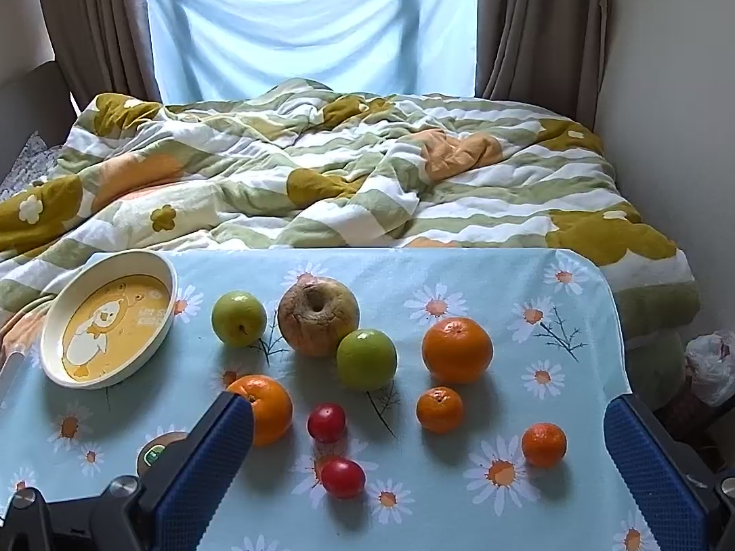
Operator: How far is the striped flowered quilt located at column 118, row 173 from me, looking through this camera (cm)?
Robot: 80.5 cm
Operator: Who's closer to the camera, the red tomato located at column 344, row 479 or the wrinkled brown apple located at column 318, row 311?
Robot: The red tomato
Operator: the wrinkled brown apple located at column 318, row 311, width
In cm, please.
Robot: 6.4 cm
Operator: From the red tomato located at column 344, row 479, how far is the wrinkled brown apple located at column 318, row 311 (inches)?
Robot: 5.7 in
